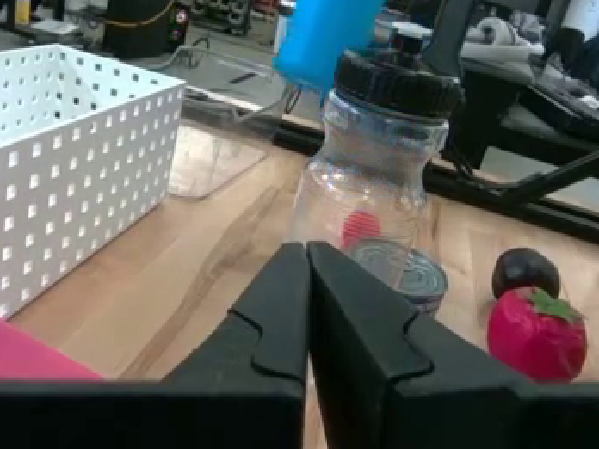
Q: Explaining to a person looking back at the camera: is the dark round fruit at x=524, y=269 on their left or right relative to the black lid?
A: Left
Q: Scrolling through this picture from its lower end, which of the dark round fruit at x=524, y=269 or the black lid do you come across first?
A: The dark round fruit
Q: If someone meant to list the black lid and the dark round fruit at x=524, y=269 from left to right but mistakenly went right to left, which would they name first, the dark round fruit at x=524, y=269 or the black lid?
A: The dark round fruit
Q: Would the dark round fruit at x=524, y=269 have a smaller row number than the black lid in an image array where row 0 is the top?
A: No
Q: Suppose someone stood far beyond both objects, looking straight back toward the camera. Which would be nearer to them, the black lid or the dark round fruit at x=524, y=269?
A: The dark round fruit
